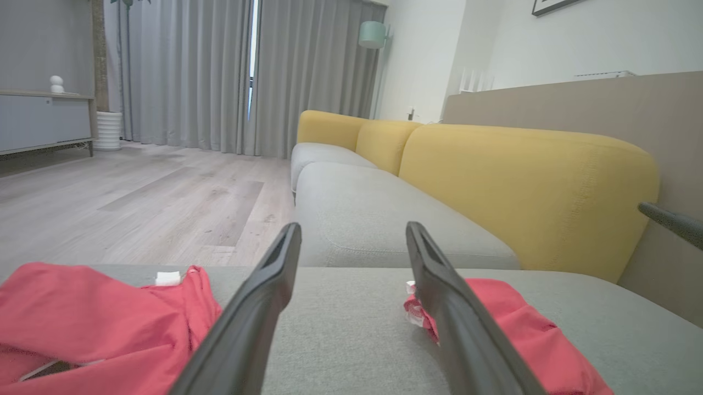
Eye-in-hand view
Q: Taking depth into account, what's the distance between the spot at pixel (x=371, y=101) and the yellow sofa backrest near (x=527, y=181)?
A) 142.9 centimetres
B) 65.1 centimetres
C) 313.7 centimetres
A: C)
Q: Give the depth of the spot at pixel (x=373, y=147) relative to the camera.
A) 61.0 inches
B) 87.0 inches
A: B)
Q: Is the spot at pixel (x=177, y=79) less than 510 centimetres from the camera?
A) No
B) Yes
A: B)
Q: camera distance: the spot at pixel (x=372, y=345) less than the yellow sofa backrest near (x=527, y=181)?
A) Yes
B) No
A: A)
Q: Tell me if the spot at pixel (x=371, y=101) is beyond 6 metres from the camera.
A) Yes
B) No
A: B)
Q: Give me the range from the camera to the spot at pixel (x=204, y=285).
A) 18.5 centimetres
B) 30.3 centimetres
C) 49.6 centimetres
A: B)
